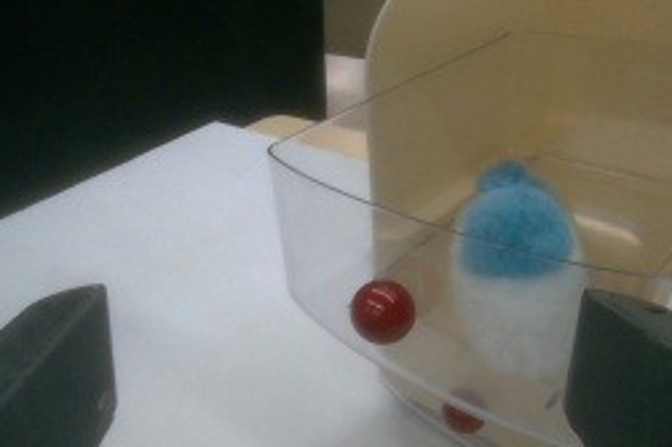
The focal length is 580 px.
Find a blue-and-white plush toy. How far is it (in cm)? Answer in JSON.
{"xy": [518, 309], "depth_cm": 13.5}
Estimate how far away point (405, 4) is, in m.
0.194
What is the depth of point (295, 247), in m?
0.192
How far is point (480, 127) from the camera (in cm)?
27.3
